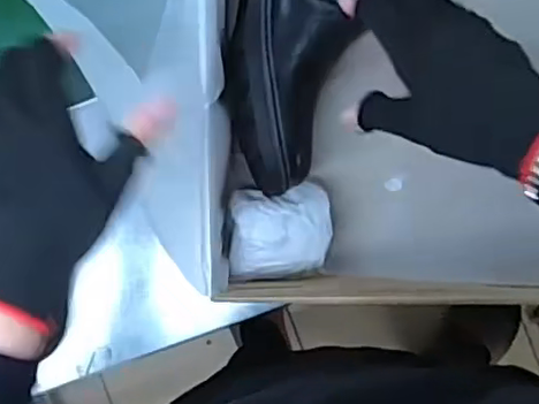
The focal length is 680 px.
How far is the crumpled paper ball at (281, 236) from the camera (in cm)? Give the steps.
Edges: (232, 230), (333, 230)
True size ≈ 7.7 cm
Apparent size = 333 − 232 = 101 px
Distance from the camera = focal length × true size / apparent size = 680 × 7.7 / 101 = 51.8 cm
